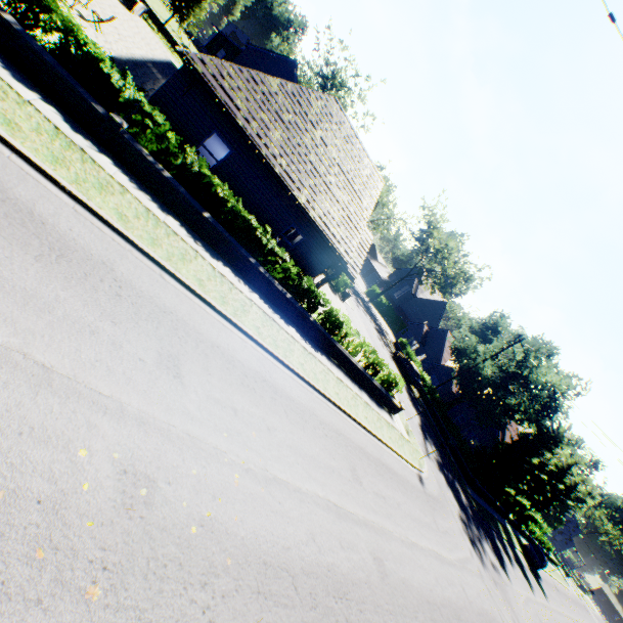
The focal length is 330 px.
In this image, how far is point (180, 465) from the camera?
5.90 metres

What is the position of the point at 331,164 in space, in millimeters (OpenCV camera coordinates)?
(1054, -7580, 16627)

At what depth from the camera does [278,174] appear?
14.0 m

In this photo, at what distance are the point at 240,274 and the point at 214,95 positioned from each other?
6.64 meters

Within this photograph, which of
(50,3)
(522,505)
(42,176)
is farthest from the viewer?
(522,505)

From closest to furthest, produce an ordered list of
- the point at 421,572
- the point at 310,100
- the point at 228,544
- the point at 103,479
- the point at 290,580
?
the point at 103,479 < the point at 228,544 < the point at 290,580 < the point at 421,572 < the point at 310,100

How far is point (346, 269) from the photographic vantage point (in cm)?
1725

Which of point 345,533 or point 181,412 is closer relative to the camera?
point 181,412

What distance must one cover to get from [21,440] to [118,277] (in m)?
3.99

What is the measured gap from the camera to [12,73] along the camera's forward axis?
8200 mm

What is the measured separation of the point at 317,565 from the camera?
7.40 metres

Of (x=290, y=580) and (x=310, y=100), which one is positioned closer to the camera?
(x=290, y=580)

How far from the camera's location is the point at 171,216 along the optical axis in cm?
1101

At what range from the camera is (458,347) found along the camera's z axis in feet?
128

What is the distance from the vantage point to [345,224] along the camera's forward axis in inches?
677

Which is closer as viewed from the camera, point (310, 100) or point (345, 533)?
point (345, 533)

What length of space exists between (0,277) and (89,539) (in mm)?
4050

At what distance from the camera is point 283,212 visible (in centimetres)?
1523

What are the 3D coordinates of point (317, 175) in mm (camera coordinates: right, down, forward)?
(303, -6638, 15780)

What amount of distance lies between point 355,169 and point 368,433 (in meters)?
14.0

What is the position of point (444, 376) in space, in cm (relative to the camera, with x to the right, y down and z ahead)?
(1935, 943, 4751)

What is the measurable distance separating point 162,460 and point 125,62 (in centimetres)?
2045

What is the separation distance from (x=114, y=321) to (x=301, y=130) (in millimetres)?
12664
